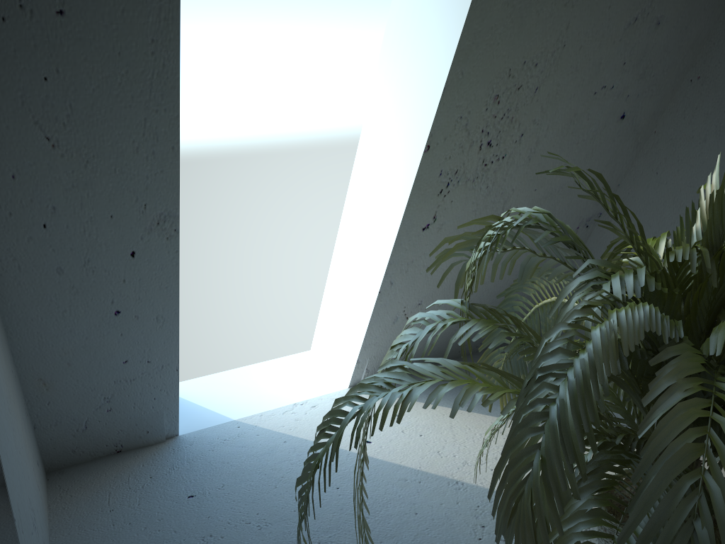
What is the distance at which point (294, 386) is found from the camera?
2503 mm

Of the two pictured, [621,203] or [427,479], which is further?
[427,479]

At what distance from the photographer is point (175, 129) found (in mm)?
1347

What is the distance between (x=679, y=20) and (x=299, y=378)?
1807mm

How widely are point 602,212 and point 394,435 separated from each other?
45.7 inches

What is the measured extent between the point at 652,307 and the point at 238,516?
4.10 ft

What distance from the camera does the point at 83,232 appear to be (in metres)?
1.43

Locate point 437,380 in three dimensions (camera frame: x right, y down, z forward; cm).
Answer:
(11, 16, 94)

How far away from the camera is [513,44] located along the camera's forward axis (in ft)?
5.23

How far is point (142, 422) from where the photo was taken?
2.04 meters

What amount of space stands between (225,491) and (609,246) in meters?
1.24

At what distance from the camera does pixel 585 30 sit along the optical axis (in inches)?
65.7

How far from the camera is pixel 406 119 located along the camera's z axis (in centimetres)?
178

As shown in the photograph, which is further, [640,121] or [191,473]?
[640,121]

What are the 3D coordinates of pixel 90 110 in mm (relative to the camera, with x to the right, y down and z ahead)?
(-534, -318, 1235)

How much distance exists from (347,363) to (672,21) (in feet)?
5.14

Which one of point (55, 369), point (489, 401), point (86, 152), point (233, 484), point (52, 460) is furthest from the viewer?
point (52, 460)

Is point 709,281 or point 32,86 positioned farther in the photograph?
point 32,86

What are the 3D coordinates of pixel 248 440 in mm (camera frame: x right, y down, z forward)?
(-381, 566, 2103)

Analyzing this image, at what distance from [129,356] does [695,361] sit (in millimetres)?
1481

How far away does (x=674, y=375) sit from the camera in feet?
2.53

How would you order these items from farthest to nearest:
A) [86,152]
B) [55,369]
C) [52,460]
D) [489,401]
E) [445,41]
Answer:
[52,460], [55,369], [445,41], [86,152], [489,401]

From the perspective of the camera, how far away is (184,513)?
1.70 meters
